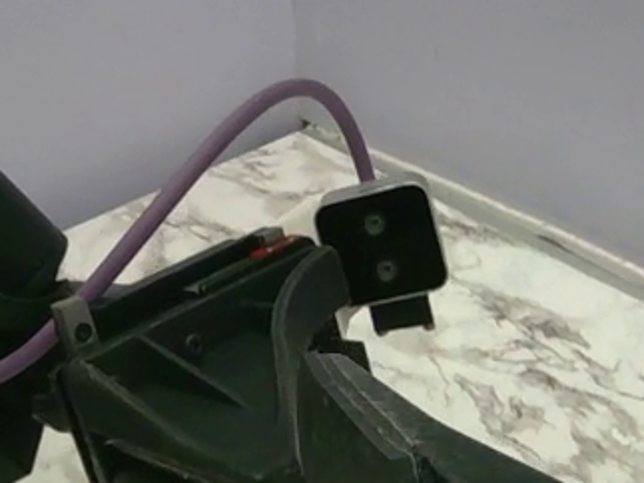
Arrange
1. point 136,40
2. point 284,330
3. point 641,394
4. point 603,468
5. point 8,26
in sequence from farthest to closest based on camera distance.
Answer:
point 136,40 → point 8,26 → point 641,394 → point 603,468 → point 284,330

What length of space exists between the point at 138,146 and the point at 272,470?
2.526ft

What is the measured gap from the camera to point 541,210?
827 mm

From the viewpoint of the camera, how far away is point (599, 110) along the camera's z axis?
28.92 inches

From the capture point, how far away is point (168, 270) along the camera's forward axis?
278 millimetres

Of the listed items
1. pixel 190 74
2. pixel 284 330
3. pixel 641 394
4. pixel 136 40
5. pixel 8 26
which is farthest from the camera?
pixel 190 74

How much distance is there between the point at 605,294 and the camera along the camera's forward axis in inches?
28.62

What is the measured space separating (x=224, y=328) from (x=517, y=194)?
0.61 m

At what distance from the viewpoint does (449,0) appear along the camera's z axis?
0.81m

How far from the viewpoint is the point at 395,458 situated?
0.10 metres

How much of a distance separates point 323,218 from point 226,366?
0.09 meters

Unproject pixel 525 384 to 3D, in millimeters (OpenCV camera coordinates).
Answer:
(138, 101, 645)

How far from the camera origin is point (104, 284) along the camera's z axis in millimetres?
268

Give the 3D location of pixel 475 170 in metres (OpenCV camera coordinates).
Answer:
(0.139, -0.067, 0.868)

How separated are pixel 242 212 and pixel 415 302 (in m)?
0.54

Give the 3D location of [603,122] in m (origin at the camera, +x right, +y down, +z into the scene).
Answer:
(0.213, -0.092, 0.736)

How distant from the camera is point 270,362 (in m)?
0.25

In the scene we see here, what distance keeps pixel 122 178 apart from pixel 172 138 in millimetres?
72

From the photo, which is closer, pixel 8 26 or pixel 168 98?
pixel 8 26

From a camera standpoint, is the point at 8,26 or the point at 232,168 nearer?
the point at 8,26

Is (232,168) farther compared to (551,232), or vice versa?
(232,168)

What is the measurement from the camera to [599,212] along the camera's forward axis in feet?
2.54

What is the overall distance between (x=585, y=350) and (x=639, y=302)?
0.08m
